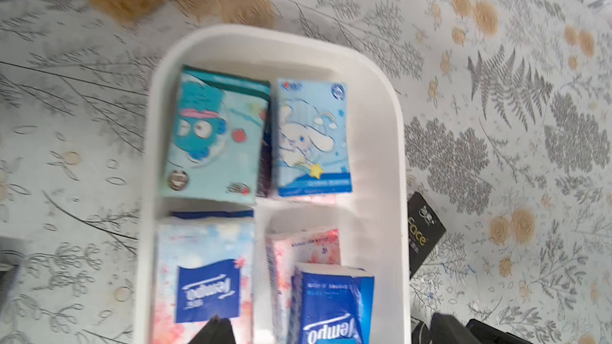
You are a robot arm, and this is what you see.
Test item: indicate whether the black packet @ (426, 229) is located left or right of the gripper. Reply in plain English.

Right, that's it.

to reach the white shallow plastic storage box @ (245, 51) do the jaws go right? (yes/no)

No

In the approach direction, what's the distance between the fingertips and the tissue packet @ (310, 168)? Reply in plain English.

108 mm ahead.

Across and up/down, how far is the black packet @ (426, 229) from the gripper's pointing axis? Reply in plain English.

Go 92 mm to the right and 92 mm down.

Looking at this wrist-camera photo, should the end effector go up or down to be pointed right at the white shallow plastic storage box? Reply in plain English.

Up.

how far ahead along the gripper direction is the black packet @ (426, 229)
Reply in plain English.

About 158 mm.

